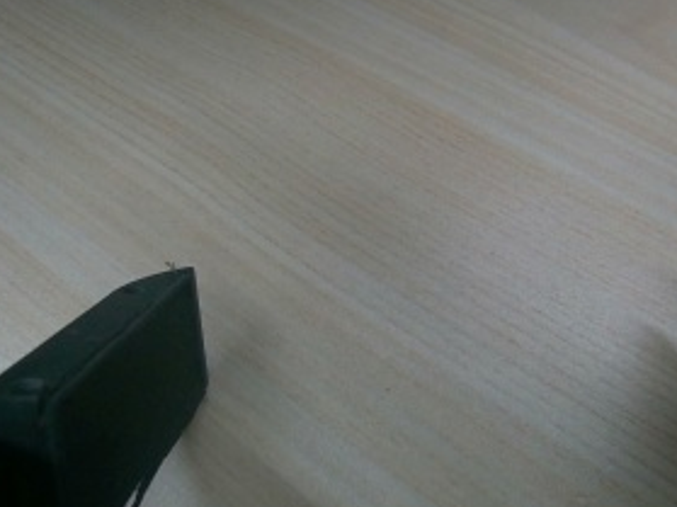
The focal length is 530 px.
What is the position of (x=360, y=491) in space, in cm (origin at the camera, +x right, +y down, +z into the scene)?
(0.4, 4.1, 9.1)

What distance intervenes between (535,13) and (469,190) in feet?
0.203

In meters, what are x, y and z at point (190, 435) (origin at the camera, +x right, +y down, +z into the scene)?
(-0.026, 0.033, 0.099)

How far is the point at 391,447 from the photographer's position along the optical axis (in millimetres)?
93

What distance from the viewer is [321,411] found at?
9.8 cm

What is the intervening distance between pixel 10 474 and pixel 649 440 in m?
0.094

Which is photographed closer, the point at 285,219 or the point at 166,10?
the point at 285,219

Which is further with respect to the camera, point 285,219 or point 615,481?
point 285,219

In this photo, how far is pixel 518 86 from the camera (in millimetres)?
127

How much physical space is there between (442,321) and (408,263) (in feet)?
0.047

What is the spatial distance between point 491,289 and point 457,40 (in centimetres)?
7.2

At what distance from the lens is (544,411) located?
0.304ft

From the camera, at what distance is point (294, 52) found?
140 millimetres

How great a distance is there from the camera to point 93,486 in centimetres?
6.2

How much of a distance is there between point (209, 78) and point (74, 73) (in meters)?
0.036

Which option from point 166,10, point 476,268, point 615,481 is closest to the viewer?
point 615,481

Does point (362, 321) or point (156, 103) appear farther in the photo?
point (156, 103)

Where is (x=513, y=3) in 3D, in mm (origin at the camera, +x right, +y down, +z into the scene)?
(49, -69, 141)

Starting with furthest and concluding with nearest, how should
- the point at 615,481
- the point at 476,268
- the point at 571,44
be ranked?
the point at 571,44, the point at 476,268, the point at 615,481

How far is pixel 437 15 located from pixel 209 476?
12.4 centimetres

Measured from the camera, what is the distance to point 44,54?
149 mm

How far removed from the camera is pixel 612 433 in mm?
89

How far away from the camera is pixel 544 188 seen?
4.46 inches
